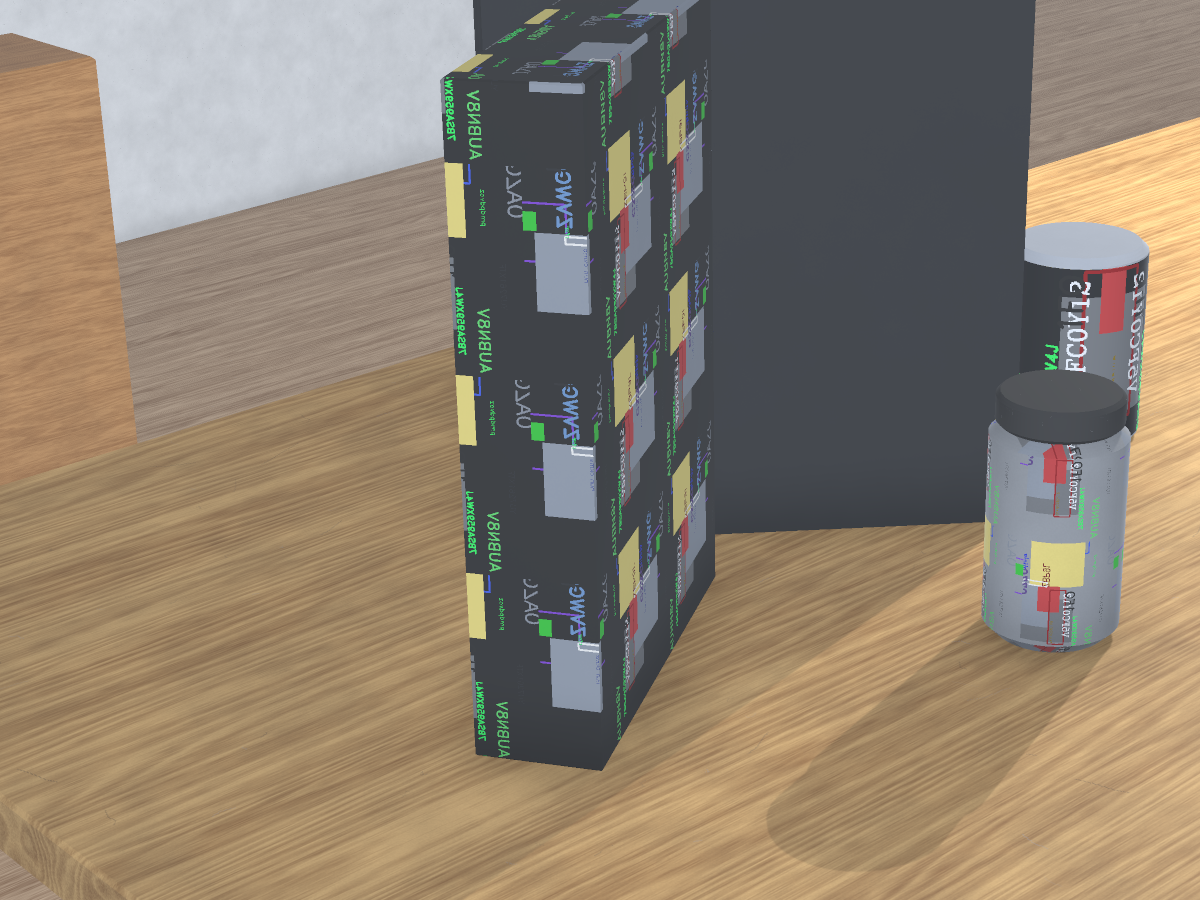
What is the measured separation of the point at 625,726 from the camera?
99.9 cm

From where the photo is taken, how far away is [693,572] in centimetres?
109.4

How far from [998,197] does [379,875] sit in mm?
456

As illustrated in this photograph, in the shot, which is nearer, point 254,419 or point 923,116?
point 923,116

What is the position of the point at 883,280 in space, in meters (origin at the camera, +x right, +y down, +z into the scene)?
(0.138, -0.082, 1.139)

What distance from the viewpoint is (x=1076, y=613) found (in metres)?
1.044

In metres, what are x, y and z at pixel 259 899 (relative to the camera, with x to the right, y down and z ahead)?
(-0.129, 0.170, 0.888)

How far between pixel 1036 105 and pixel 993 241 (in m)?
3.774

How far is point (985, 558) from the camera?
1.064 metres

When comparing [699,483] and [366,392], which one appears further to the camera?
[366,392]

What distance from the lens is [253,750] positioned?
99.4 centimetres

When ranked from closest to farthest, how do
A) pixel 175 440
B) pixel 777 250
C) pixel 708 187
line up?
pixel 708 187, pixel 777 250, pixel 175 440

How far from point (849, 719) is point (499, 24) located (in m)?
0.356

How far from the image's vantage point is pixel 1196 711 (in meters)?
1.004

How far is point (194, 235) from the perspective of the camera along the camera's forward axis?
4102mm

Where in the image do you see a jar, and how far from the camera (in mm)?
[1055, 510], 1025 mm

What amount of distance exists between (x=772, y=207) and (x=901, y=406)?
4.85 inches

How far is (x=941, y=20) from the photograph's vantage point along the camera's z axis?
1092mm
